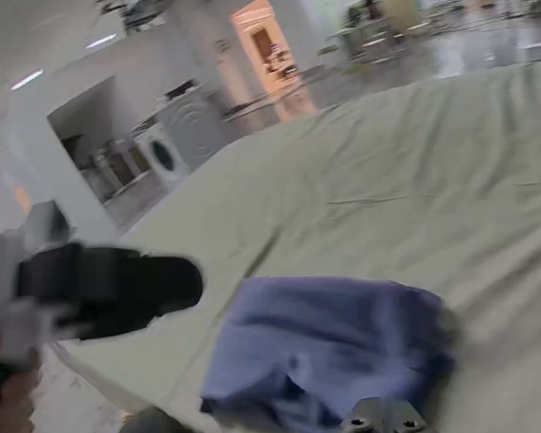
pixel x=245, y=50 further from lens than pixel x=260, y=121 Yes.
what depth is pixel x=330, y=373 at 0.8 ft.
Quick check: how far is pixel x=500, y=138 from pixel x=406, y=6? 23.3 ft.
Along the viewing direction, how far away is pixel x=210, y=131? 10.2 ft.
Distance from pixel x=330, y=373 to pixel x=245, y=50? 28.7 ft.
Judging by depth only, is pixel x=406, y=6 nearer to the viewer than pixel x=500, y=138? No.
